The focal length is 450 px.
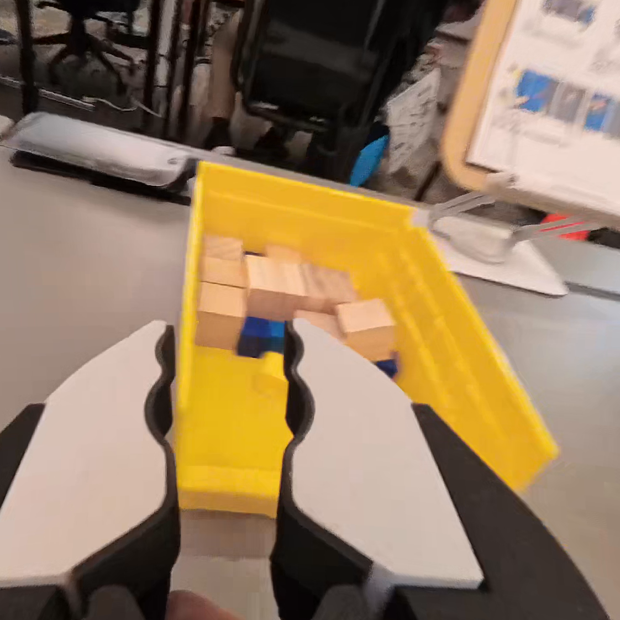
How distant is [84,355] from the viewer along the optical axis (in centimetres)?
32.3

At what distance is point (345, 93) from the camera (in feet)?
5.789

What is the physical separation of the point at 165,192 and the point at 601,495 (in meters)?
0.543

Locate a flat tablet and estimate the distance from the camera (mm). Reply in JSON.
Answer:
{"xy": [94, 155], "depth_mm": 508}

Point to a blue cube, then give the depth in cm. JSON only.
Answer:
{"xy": [257, 338], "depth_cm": 36.7}

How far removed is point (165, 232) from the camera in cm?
48.7

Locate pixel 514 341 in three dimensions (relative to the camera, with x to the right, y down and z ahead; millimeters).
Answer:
(223, 41, 556)

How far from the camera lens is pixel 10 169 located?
1.580ft

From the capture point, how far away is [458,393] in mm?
343

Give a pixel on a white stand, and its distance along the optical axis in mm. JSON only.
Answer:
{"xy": [599, 27], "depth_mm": 548}

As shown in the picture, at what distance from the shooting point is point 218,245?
1.399 feet

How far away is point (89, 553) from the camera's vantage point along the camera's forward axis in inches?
2.21

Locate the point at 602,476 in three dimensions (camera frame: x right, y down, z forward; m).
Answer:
(0.249, 0.150, 0.429)

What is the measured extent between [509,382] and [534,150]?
34.1cm

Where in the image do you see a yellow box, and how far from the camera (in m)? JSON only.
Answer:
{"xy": [462, 361], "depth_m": 0.349}

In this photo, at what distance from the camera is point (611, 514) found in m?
0.396

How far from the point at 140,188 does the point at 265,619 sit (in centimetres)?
48.5
